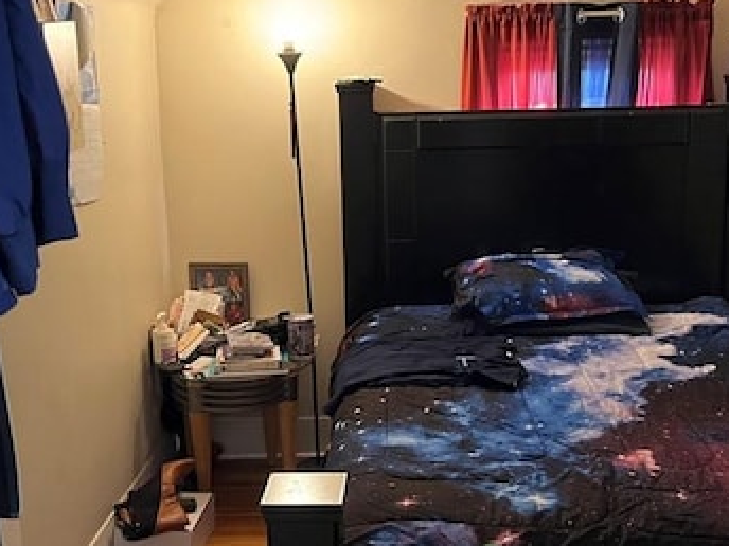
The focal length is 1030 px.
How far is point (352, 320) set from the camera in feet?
12.3

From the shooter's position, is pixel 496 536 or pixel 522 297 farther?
pixel 522 297

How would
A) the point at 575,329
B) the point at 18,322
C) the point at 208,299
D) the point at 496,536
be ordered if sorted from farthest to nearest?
1. the point at 208,299
2. the point at 575,329
3. the point at 18,322
4. the point at 496,536

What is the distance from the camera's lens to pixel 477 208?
144 inches

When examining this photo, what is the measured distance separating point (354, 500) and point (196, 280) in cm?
212

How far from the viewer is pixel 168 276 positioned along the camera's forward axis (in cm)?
387

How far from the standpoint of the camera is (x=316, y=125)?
3.78 metres

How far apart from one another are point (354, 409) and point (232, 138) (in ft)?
5.22

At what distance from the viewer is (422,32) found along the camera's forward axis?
3.71 m

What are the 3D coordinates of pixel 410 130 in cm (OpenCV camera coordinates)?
(16, -50, 363)

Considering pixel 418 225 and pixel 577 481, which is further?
pixel 418 225

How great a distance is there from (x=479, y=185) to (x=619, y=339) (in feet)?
2.75

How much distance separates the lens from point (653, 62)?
3599 millimetres

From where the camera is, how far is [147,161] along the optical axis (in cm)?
361

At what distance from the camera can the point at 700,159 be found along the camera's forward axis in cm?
357

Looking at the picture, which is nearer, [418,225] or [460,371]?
[460,371]

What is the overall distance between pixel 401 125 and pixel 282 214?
578 millimetres

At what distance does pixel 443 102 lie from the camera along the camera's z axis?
3.75 meters

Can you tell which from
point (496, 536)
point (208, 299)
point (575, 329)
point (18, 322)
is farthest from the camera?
point (208, 299)

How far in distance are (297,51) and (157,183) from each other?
0.70m

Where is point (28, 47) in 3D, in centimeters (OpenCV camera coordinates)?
(-35, -24, 109)

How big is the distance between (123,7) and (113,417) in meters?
1.32

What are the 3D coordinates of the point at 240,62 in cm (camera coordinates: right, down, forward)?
(-45, -77, 376)
